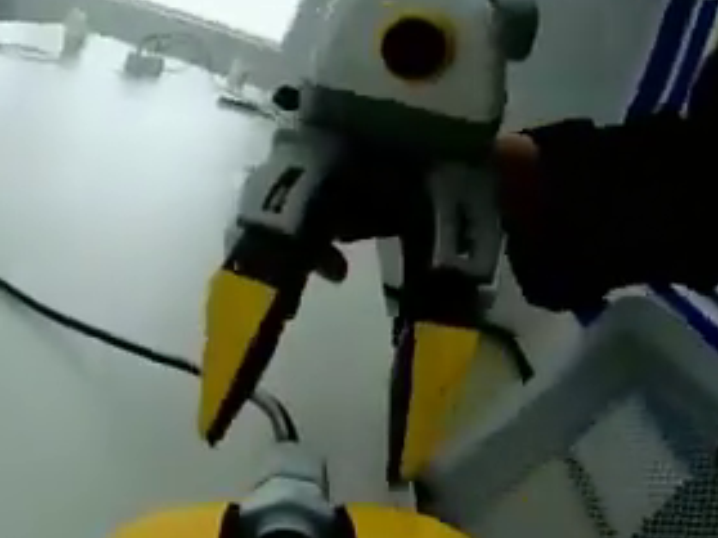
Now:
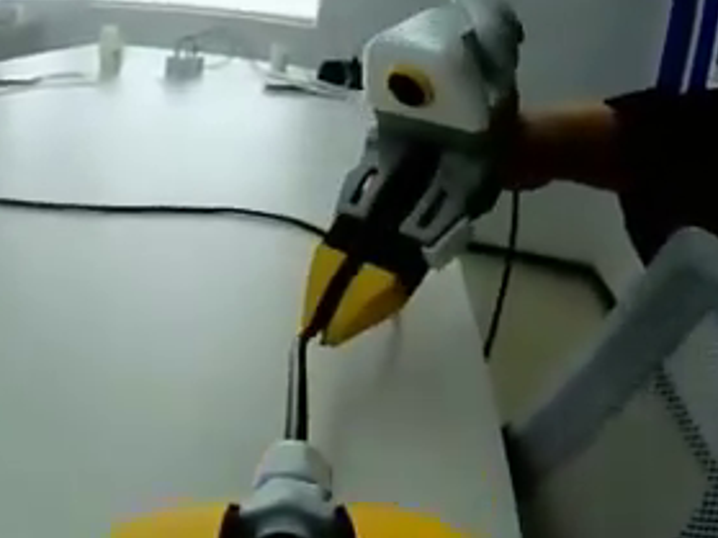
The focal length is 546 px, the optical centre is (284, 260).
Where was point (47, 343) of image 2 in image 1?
out of view
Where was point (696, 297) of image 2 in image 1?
[623, 366]
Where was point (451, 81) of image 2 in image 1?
moved
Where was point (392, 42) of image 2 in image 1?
moved
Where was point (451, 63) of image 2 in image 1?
moved
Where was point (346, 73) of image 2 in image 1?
[301, 102]
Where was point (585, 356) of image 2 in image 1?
[500, 416]
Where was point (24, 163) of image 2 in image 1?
out of view
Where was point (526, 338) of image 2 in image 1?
hidden
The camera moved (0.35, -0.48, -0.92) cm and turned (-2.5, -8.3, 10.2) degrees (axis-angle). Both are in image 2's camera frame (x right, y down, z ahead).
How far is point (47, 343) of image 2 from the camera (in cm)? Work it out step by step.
Same point in image 1: out of view, so can't triangulate
Depth ≈ 31.9 cm
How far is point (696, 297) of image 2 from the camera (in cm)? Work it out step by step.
Same point in image 1: (623, 366)
Lens distortion: too large to triangulate
Depth ≈ 22.1 cm
